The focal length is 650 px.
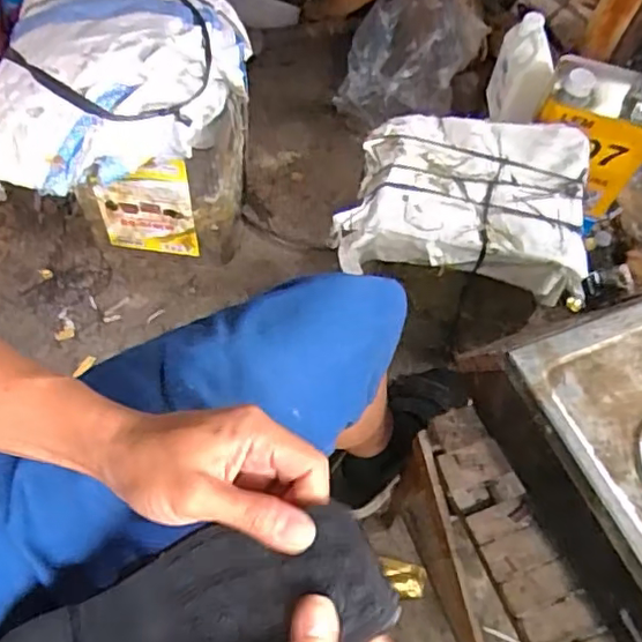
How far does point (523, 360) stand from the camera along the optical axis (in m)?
0.497

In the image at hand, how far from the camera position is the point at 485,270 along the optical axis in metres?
0.858

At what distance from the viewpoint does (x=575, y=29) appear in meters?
1.412

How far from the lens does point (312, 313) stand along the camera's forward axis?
0.469 m

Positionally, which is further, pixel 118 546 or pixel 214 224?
pixel 214 224

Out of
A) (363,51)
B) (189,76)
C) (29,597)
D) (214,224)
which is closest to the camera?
(29,597)

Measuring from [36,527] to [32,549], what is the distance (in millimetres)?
14

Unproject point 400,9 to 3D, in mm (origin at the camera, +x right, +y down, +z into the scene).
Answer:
(143, -580, 1346)

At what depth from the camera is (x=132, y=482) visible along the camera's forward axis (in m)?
0.328

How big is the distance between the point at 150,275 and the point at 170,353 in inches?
26.49

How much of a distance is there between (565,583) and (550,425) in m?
0.147

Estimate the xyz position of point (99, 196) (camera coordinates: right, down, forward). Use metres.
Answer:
(-0.334, -0.177, 0.983)

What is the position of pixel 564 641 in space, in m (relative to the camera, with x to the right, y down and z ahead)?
(0.189, 0.254, 0.493)

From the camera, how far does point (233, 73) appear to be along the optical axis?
2.860ft

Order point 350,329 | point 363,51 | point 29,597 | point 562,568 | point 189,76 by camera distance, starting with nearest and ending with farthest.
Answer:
1. point 29,597
2. point 350,329
3. point 562,568
4. point 189,76
5. point 363,51

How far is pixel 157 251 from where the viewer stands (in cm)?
108.0

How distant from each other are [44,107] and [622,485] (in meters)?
0.731

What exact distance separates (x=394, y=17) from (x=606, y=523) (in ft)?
3.790

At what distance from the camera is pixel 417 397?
930 mm

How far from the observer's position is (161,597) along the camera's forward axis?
0.346 meters

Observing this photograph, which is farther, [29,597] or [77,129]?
[77,129]

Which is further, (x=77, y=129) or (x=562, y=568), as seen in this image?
(x=77, y=129)

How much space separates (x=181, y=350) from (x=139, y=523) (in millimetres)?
123
